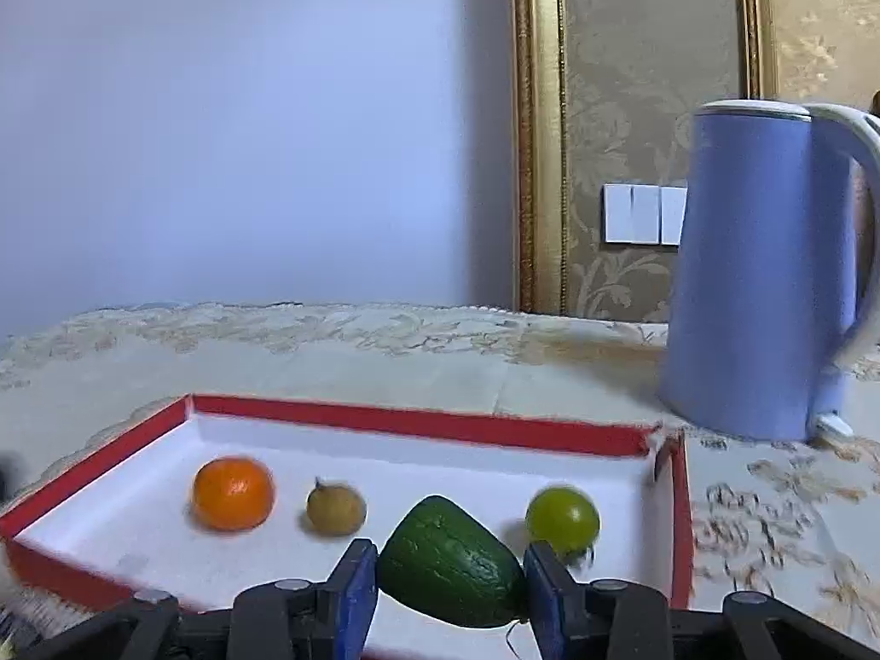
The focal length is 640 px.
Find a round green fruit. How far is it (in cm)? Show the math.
Pixel: (562, 517)
Edge pixels: (531, 501), (596, 541)
Apparent size = sqrt((596 - 531)^2 + (541 - 501)^2) = 76 px
Actual size ≈ 3.5 cm
Depth = focal length * actual size / apparent size = 640 * 3.5 / 76 = 29.5 cm
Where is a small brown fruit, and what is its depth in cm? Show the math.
Pixel: (336, 508)
Edge pixels: (305, 506), (365, 513)
Apparent size = sqrt((365 - 305)^2 + (513 - 506)^2) = 60 px
Actual size ≈ 3.0 cm
Depth = focal length * actual size / apparent size = 640 * 3.0 / 60 = 32.0 cm
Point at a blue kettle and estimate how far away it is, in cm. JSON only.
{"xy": [765, 278], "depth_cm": 37.6}
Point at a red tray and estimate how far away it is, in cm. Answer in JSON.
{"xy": [424, 423], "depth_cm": 38.0}
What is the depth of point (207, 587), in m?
0.28
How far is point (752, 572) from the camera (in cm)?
27.4
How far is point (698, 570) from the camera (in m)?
0.28
